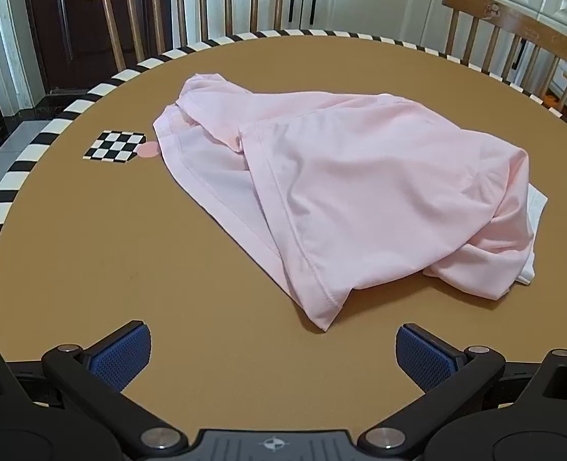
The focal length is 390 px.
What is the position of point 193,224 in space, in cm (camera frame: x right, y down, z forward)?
(-6.7, -0.5, 28.4)

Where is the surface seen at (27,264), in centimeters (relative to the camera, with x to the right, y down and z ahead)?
(-18.6, 2.4, 23.6)

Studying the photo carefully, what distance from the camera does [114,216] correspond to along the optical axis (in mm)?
279

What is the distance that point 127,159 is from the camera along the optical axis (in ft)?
1.067

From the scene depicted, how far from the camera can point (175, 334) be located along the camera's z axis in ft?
0.733

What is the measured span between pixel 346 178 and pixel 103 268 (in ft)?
0.625

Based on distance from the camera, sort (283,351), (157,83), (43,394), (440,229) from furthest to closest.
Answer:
(157,83) → (440,229) → (283,351) → (43,394)

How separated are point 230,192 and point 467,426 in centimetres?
26.6

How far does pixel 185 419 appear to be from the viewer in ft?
0.623

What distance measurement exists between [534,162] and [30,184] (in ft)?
1.841

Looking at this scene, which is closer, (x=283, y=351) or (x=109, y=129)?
(x=283, y=351)

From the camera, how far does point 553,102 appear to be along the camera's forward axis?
3.355 ft

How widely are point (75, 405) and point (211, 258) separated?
0.642ft

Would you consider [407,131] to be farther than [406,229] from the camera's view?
Yes

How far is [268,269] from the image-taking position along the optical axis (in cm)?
26.3

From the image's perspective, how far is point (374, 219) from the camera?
0.909 ft

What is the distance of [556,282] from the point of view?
0.946ft

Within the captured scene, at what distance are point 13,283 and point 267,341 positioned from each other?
184 mm

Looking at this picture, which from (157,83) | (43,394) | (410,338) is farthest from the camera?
(157,83)

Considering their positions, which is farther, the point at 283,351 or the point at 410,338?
the point at 283,351

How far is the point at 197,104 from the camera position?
1.192 ft

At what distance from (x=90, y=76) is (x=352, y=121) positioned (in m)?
1.860

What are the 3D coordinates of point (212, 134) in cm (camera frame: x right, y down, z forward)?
(-6.4, -8.8, 34.2)
